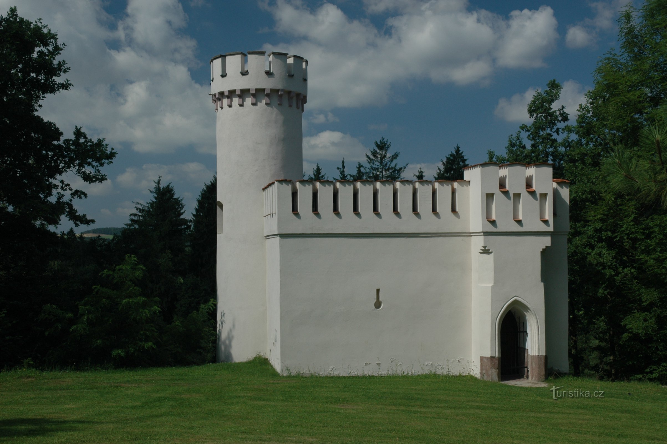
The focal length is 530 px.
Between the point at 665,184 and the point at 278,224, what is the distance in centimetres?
868

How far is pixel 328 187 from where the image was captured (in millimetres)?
14055

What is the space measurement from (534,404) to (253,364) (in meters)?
7.74

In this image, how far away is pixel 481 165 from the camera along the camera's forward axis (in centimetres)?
1386

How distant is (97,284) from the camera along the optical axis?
720 inches

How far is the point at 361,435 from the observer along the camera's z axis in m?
8.20

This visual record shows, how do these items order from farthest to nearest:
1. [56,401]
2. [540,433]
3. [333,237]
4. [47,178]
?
[47,178]
[333,237]
[56,401]
[540,433]

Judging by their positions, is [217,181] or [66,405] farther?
[217,181]

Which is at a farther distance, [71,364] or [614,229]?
[614,229]

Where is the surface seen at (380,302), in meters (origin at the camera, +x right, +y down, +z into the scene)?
(1.25, 2.14, 14.05)

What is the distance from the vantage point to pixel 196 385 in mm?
12250

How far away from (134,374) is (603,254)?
51.7 feet

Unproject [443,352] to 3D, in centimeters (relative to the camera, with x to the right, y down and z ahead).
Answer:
(293, 349, 1409)

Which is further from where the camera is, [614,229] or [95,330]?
[614,229]

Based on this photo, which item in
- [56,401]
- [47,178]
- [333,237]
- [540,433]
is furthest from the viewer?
[47,178]

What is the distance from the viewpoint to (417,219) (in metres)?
14.3

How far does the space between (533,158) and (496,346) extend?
1369 centimetres

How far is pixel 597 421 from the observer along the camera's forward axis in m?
9.81

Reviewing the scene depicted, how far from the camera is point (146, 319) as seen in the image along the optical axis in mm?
15344

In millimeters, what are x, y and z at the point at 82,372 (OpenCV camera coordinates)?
(-6566, 3929, 13805)

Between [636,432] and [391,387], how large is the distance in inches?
194

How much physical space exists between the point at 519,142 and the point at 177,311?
18.3m

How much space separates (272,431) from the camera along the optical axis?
829 centimetres
